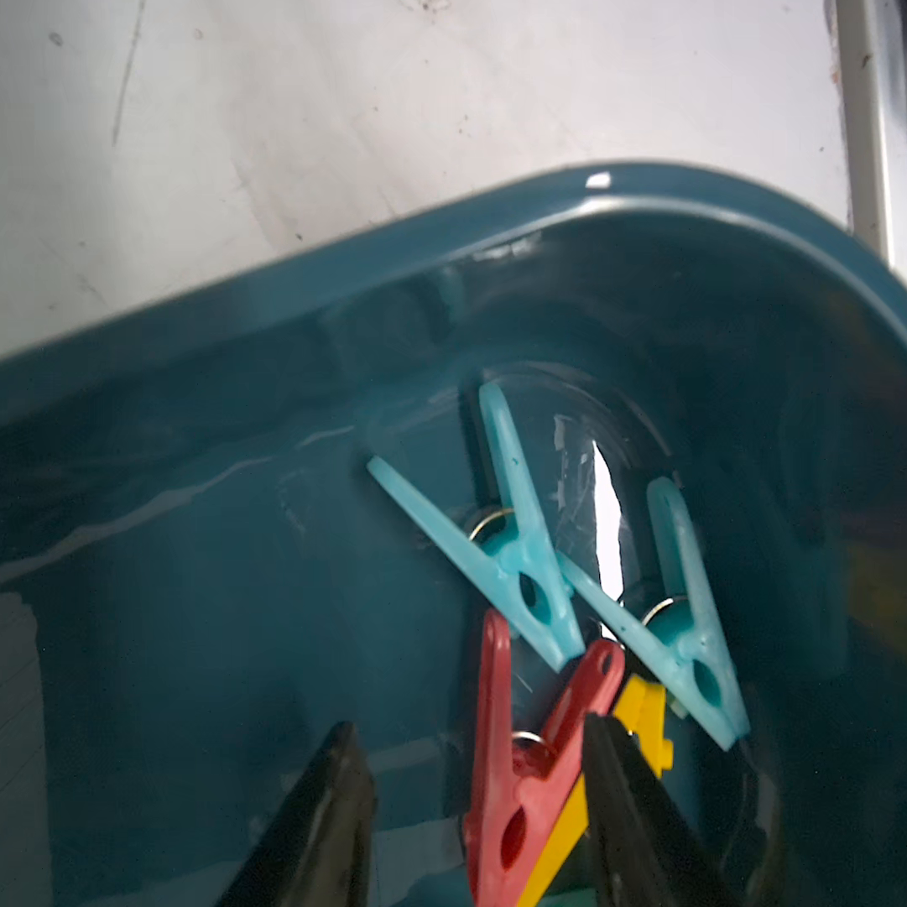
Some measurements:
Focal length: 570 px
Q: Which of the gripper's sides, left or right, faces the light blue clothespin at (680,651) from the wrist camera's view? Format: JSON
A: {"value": "right"}
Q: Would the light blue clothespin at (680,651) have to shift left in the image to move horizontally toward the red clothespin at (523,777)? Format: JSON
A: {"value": "yes"}
